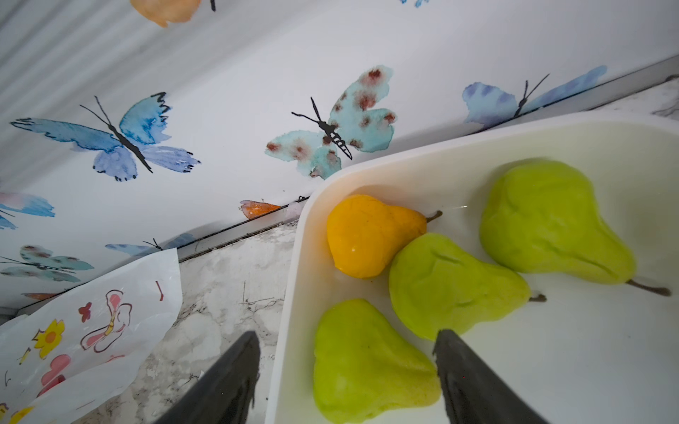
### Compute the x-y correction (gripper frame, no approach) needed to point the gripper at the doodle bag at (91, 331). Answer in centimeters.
left by 30.0 centimeters; down by 15.8 centimeters

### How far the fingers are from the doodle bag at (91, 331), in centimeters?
~36.2 centimeters

